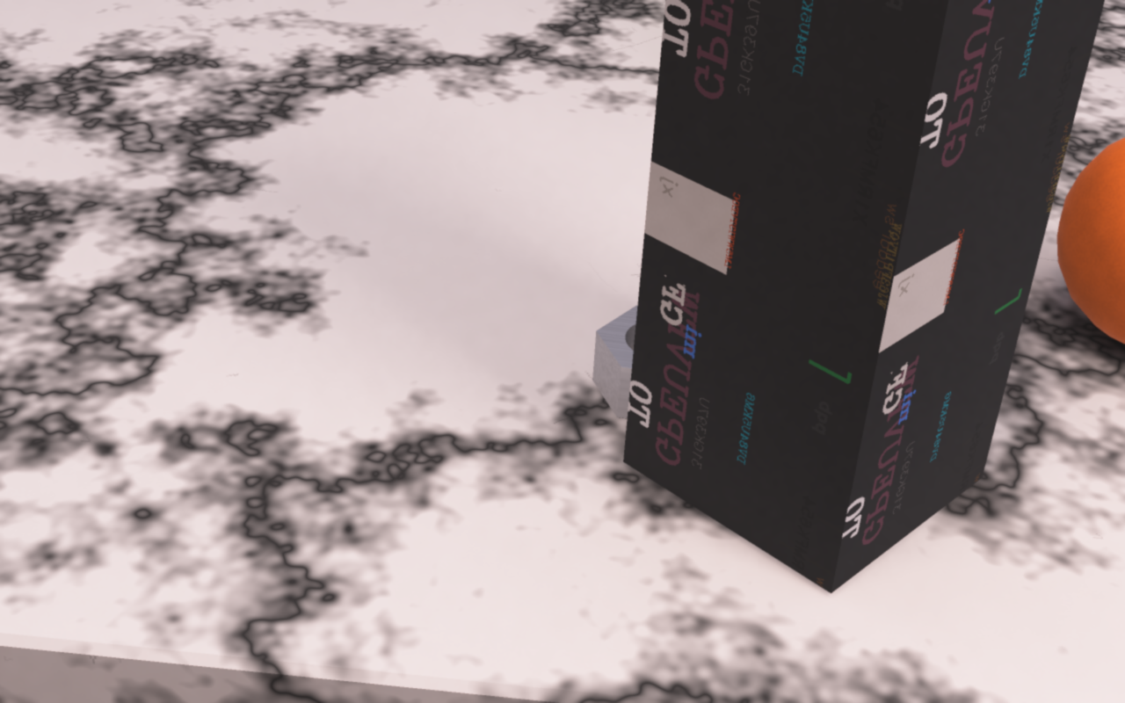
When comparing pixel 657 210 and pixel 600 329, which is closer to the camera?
pixel 657 210

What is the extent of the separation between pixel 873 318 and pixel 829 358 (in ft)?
0.06

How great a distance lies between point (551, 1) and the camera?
0.68m

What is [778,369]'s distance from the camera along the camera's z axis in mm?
353

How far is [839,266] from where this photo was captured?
32.8 centimetres

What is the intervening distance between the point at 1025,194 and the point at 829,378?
6.2 centimetres

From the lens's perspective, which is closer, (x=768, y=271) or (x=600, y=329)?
(x=768, y=271)

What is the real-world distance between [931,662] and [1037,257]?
0.328ft

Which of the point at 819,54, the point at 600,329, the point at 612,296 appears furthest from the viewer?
the point at 612,296

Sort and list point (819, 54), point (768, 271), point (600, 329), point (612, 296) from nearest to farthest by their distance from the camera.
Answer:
point (819, 54) < point (768, 271) < point (600, 329) < point (612, 296)

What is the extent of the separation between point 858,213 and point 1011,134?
0.133 feet

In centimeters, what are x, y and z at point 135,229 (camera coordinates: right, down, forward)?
(-13.7, -3.9, 49.6)

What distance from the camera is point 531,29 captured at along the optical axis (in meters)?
0.65

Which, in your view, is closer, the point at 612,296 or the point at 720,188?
the point at 720,188

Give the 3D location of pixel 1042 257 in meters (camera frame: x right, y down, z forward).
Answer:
(0.159, -0.031, 0.511)

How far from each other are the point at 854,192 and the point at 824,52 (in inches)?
1.15

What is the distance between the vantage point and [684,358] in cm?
37.4

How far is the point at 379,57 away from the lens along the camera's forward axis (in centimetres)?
62.0

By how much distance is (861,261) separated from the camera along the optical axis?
32.4 cm

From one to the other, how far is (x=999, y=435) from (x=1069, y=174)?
6.90 inches

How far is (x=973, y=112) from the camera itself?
1.027 ft

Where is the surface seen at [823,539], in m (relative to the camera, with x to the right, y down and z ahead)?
(0.061, 0.044, 0.363)

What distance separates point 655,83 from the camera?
61.2 cm
